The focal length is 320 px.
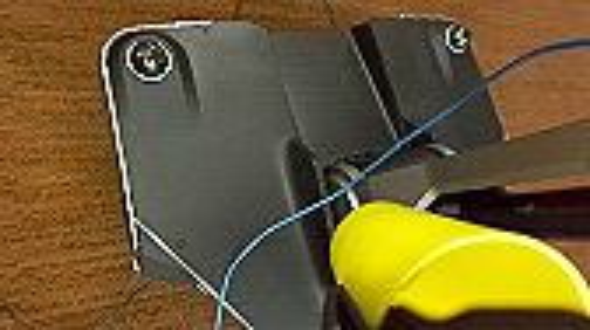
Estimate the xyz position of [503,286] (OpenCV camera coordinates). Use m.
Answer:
(0.090, 0.052, 0.137)

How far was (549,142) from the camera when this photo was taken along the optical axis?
7.76 inches

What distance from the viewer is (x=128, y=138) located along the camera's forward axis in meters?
0.382

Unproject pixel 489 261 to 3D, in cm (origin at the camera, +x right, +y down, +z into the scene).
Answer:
(8.6, 4.3, 14.1)

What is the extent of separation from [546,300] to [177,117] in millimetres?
391

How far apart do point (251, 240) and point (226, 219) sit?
40 mm

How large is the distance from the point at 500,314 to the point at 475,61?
0.660 meters

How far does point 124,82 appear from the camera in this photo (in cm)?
39.1

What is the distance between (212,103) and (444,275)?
350mm

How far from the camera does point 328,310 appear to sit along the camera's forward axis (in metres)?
0.110

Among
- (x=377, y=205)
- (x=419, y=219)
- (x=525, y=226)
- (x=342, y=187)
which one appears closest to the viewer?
(x=419, y=219)

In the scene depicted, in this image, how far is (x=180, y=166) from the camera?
392 millimetres

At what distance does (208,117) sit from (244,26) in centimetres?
15.3

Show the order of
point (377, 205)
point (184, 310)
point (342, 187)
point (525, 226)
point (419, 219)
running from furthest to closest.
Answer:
point (184, 310) → point (342, 187) → point (525, 226) → point (377, 205) → point (419, 219)

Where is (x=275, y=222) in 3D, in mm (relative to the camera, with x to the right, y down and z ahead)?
(-24, 74, 406)

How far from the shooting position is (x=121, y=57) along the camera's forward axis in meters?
0.393

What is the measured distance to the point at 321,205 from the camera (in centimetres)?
38.8

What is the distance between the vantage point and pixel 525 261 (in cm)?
12.7

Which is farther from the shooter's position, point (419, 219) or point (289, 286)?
point (289, 286)

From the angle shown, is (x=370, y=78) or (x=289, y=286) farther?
(x=370, y=78)

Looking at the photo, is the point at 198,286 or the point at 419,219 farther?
the point at 198,286

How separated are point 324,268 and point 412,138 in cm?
26.0

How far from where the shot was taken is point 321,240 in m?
0.395
